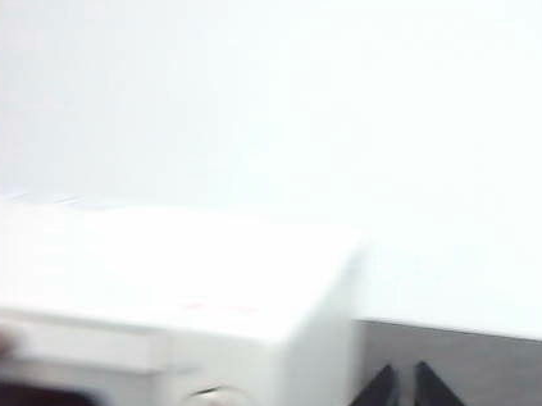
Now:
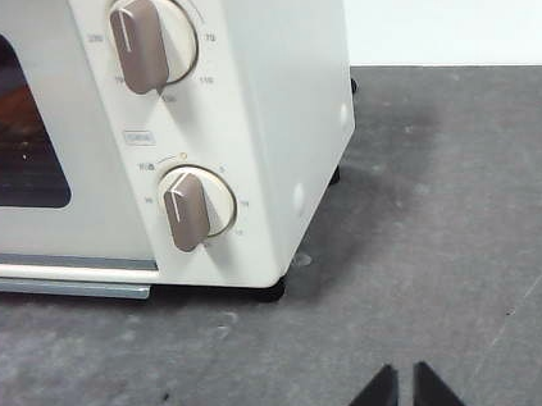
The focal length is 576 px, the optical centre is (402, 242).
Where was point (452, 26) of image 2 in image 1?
[436, 298]
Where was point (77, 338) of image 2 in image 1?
out of view
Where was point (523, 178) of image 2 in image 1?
out of view
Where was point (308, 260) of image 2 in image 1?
out of view
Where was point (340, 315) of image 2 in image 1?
out of view
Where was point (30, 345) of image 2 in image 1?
out of view
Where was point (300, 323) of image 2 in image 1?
out of view
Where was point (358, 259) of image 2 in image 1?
out of view
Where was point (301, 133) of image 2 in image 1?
out of view
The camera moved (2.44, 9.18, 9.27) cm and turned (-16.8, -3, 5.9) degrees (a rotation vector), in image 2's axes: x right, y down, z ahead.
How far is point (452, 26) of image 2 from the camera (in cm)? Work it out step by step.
In image 1: (436, 298)
Lens distortion: small
Without the rotation = (436, 298) rotated by (16.8, 3, -5.9) degrees = (464, 122)
Disparity in y = 122 − 26 = 96 px
Pixels from centre = 122 − 242 = -120 px
Depth = (focal length × move down − pixels from centre × move ahead) ÷ disparity = (576 × 9.18 − (-120) × 9.27) ÷ 96 = (5287.68 − (-1112.4)) ÷ 96 = 6400.08 ÷ 96 = 66.7 cm
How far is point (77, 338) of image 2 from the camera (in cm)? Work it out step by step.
In image 1: out of view, so can't triangulate
Depth by eye ≈ 31.3 cm
